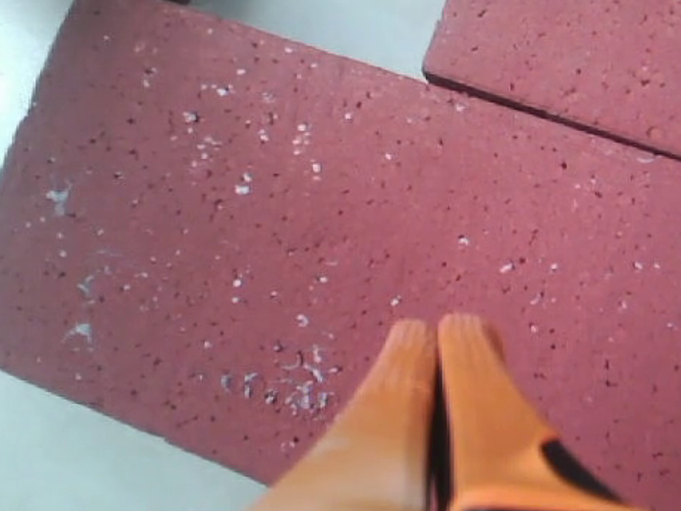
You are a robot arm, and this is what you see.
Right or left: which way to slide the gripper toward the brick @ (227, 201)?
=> left
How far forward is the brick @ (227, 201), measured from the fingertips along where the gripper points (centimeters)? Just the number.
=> 9.5
